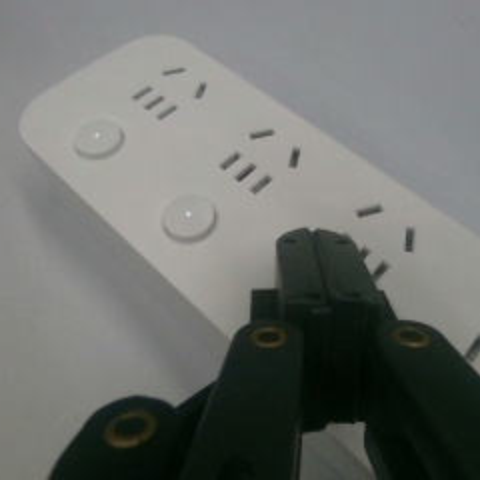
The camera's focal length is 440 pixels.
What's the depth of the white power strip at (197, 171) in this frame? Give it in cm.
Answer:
13.0 centimeters
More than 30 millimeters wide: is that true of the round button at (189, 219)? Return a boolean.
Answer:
False
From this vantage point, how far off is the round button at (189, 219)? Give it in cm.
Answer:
12.0 centimeters
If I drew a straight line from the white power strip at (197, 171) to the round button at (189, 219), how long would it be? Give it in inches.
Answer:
0.7 inches
